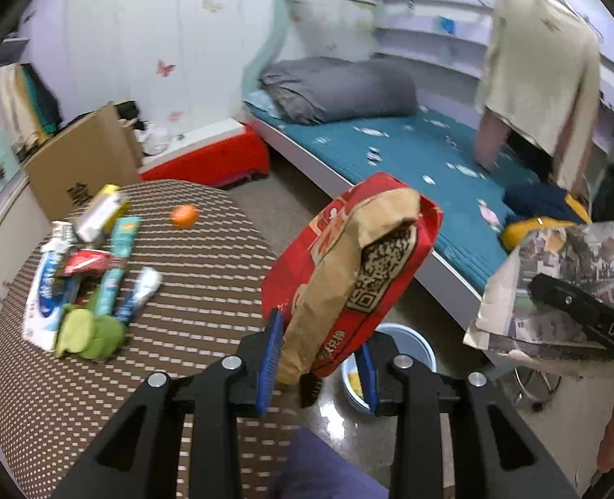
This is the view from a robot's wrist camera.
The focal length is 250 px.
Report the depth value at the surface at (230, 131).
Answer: It's about 1326 millimeters away.
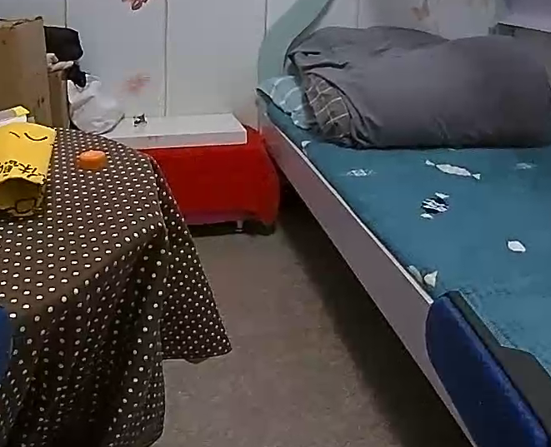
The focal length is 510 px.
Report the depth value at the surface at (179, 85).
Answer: It's about 1959 millimeters away.
